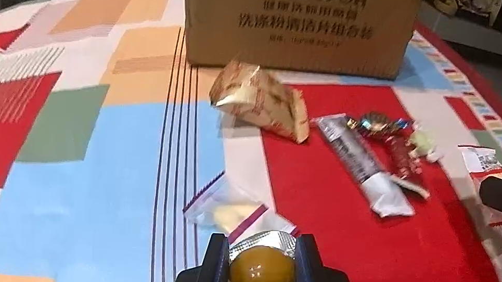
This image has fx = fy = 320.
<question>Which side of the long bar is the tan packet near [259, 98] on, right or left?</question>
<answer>Left.</answer>
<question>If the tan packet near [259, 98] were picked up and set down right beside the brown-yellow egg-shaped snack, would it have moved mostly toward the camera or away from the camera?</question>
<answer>Toward the camera.</answer>
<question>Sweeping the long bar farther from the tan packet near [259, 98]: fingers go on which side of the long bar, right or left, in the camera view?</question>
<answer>Left.</answer>
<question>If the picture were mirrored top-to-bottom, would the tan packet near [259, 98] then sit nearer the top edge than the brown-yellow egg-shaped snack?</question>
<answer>No.</answer>
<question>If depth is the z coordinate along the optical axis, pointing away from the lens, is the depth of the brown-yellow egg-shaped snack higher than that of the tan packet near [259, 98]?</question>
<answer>No.</answer>
